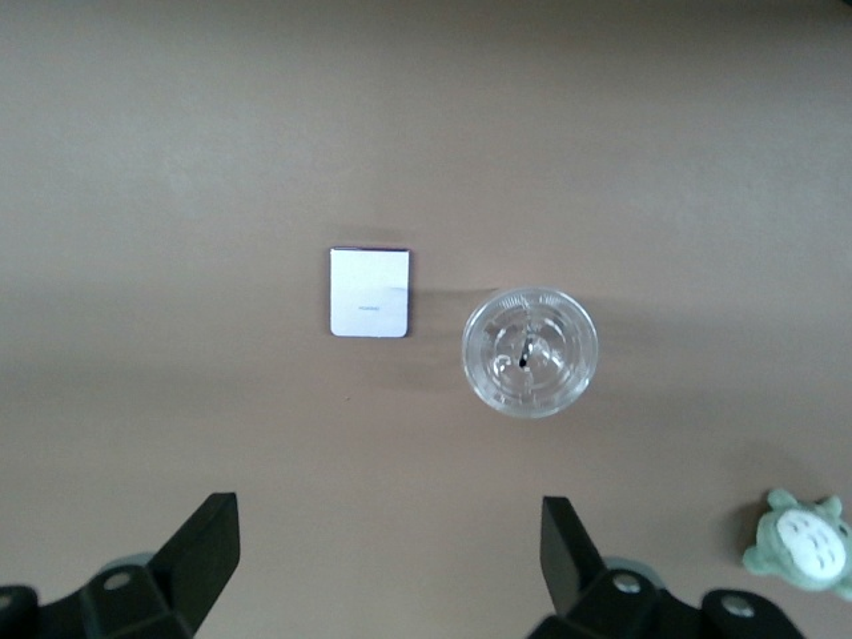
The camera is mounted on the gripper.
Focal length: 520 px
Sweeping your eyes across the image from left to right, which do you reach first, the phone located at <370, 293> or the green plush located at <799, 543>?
The phone

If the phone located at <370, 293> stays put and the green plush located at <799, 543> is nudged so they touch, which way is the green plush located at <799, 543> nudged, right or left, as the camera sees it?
Left

